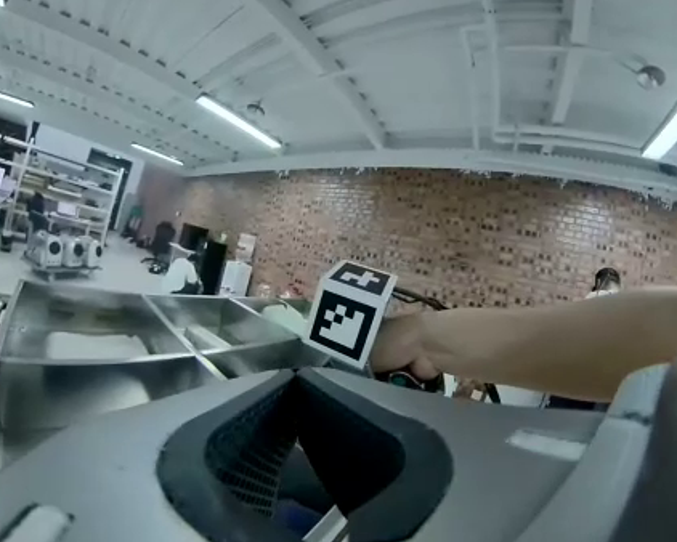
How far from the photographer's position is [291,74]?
1801mm

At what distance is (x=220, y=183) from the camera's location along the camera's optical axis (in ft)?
13.112

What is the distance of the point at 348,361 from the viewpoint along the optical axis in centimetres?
22.2

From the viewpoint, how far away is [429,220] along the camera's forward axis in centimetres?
238.7

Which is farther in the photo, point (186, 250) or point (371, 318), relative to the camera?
point (186, 250)

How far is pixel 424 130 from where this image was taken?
2401 mm

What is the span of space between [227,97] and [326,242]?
2.178 m

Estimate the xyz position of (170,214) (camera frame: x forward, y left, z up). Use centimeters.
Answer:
(448.2, 373.0, 122.1)

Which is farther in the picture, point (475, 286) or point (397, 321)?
point (475, 286)

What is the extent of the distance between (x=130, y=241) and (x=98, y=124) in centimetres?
256.0

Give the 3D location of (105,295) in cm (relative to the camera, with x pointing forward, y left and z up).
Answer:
(29.6, 38.8, -5.7)

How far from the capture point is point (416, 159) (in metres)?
2.439

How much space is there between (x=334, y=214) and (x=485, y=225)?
1.616 m

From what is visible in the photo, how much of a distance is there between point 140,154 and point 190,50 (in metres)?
3.203

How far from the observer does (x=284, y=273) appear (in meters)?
3.073

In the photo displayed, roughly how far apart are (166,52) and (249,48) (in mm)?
951

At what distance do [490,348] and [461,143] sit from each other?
2782mm

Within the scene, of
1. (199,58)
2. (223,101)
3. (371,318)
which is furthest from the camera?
(223,101)

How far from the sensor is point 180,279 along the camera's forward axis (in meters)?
2.759

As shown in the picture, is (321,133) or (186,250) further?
(186,250)

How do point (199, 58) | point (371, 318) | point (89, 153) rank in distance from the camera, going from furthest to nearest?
point (89, 153), point (199, 58), point (371, 318)

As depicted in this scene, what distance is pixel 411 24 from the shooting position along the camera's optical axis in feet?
3.810

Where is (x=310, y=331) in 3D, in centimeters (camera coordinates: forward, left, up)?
(23.5, 2.6, -5.9)
